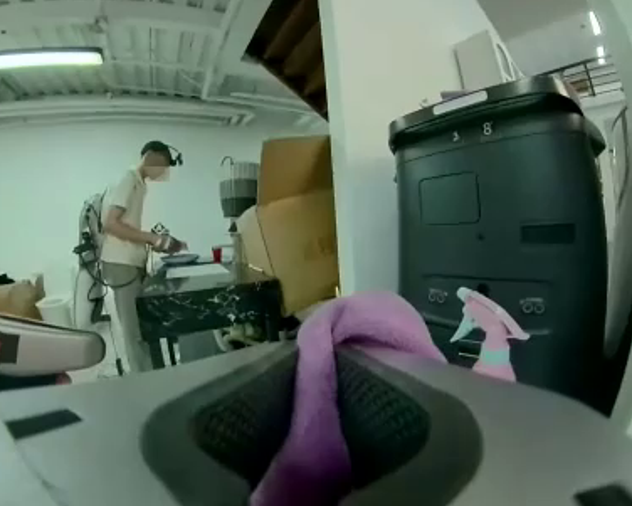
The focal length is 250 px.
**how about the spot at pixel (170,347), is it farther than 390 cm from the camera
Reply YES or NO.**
NO

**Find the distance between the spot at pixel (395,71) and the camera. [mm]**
960 mm

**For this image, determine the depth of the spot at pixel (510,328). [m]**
0.221 m

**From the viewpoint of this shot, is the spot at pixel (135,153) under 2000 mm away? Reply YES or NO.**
NO

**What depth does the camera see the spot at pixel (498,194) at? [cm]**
48.5 cm

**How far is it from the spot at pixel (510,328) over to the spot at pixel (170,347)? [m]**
1.920 m

